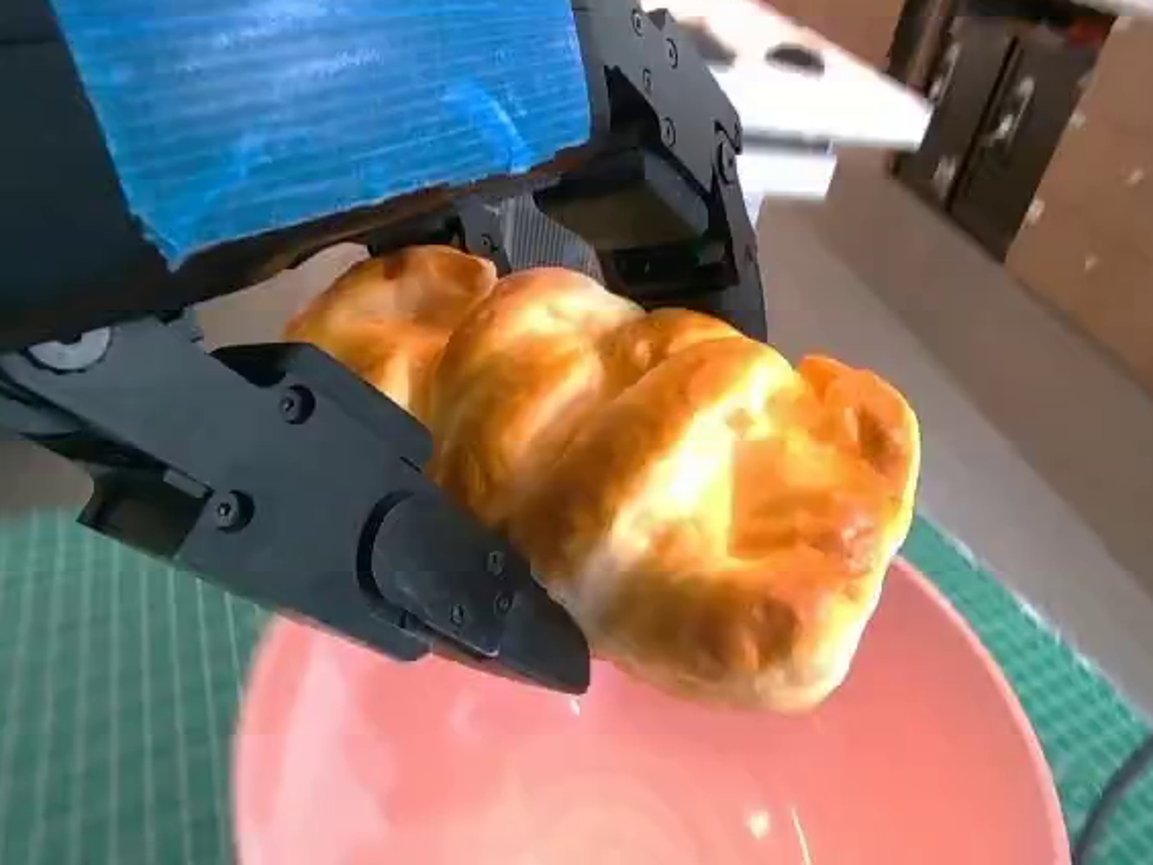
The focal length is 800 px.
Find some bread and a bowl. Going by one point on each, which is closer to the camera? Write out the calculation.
Bread: at (674, 478), depth ≈ 10.4 cm
Bowl: at (817, 784), depth ≈ 24.5 cm
Depths: 10.4 < 24.5
Answer: bread
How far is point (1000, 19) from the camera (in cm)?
259.0
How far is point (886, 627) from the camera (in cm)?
24.6
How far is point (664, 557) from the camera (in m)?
0.103
